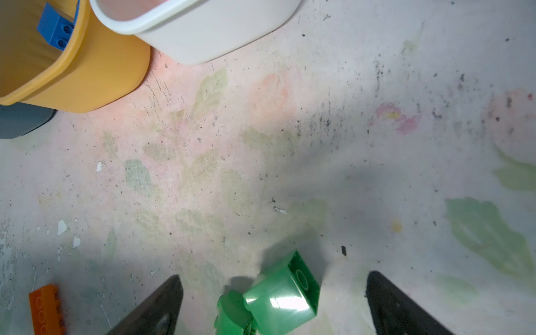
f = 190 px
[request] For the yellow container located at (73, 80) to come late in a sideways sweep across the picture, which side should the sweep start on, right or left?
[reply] right
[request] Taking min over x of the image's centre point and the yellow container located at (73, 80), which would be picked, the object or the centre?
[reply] the object
